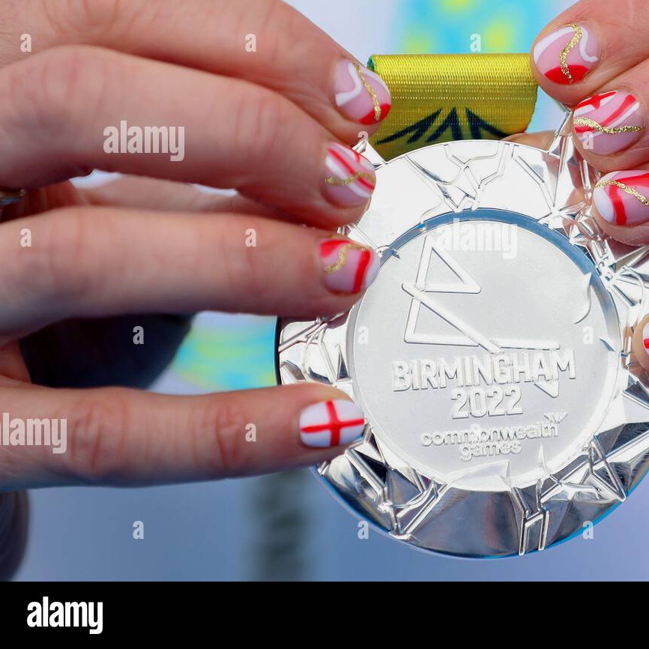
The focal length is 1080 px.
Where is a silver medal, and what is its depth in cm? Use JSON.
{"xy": [490, 353], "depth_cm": 17.1}
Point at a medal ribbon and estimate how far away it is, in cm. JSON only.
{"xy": [453, 98], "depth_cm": 17.7}
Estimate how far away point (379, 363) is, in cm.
17.1
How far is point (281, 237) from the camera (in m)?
0.157
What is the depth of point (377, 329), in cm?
17.1
